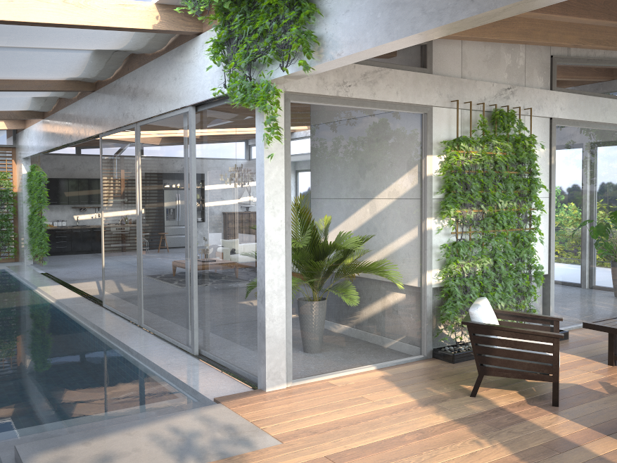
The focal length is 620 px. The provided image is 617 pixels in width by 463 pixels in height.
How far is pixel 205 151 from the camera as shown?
21.8 ft

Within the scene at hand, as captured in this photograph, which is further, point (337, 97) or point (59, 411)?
point (337, 97)

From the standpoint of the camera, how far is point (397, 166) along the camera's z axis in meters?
6.32

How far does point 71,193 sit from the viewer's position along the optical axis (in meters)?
18.7

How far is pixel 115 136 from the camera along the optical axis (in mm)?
9082

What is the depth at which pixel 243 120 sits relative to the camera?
591 cm

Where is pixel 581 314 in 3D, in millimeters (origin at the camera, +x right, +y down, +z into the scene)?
(3541, 1081, 8169)

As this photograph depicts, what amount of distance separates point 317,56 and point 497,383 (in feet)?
11.0

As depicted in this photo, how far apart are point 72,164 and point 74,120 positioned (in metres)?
8.54

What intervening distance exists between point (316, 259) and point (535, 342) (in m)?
2.08

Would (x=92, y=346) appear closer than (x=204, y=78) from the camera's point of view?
No

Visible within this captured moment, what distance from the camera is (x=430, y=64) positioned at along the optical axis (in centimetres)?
646

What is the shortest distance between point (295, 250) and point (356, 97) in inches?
62.1

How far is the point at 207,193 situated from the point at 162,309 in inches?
72.3

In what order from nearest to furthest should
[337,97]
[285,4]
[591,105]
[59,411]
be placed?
[285,4] < [59,411] < [337,97] < [591,105]

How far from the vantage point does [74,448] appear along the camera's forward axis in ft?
14.2

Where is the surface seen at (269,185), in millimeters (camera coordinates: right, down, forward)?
(-339, -404, 5448)

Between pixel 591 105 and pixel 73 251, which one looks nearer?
pixel 591 105

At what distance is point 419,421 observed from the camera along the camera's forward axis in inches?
189

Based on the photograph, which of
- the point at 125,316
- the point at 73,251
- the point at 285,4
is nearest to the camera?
the point at 285,4

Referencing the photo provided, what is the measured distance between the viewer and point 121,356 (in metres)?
7.09

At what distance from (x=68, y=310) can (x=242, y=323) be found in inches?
196

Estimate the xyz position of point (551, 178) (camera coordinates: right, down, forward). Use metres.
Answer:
(2.96, -0.65, 7.65)
